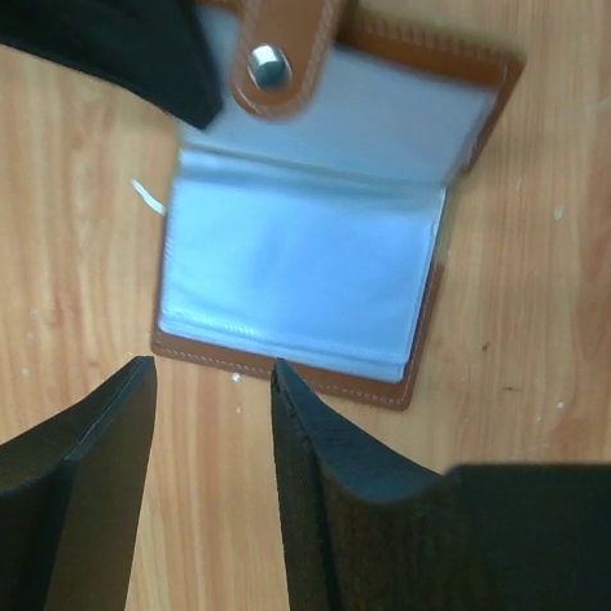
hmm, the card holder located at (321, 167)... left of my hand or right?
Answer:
right
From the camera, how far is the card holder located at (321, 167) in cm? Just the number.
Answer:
19.0
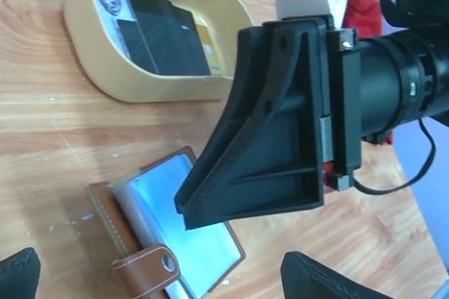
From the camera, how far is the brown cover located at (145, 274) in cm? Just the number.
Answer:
20.6
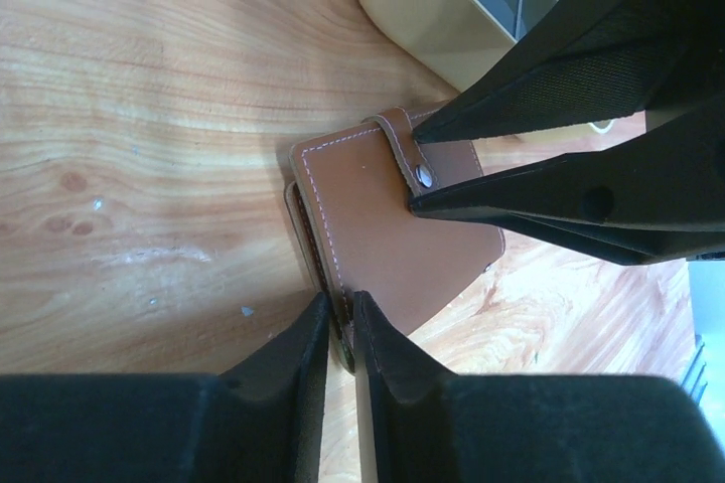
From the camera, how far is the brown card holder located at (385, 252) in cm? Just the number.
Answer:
16.4
